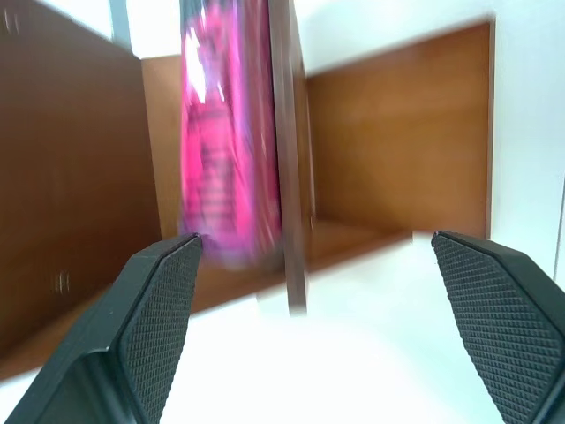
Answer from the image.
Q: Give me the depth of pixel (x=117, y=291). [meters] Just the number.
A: 0.069
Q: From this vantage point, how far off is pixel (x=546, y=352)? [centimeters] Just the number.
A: 6.3
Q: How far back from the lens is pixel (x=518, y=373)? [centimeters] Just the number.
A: 7.0
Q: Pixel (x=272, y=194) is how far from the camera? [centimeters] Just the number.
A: 14.7
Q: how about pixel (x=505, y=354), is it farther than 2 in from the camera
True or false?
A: true
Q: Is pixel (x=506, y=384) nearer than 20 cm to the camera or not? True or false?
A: true
